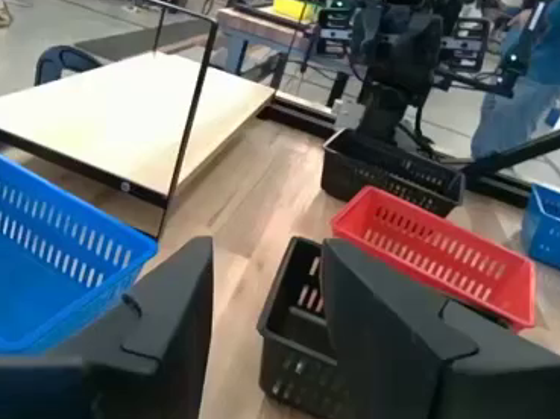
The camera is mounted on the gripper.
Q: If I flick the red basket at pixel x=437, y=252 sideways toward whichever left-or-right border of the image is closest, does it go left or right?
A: right
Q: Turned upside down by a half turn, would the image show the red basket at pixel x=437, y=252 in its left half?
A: yes
